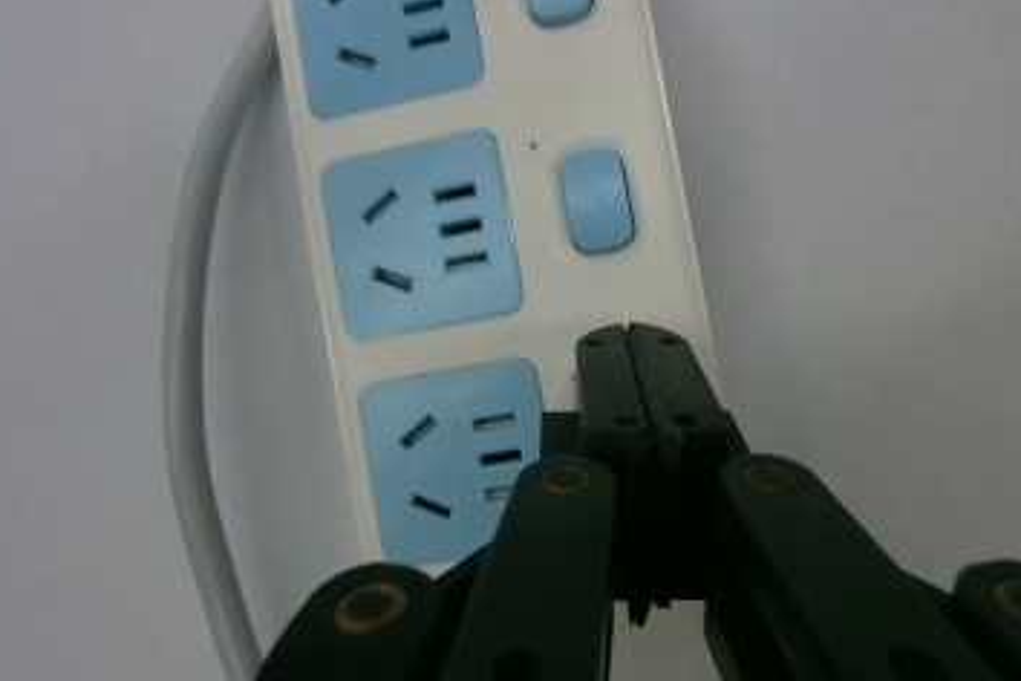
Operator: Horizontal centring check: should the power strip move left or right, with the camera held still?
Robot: Left.
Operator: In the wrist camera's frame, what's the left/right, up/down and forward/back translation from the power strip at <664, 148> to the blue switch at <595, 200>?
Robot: Left 0.5 in; down 0.4 in; back 0.0 in.
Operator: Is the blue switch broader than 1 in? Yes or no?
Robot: No.
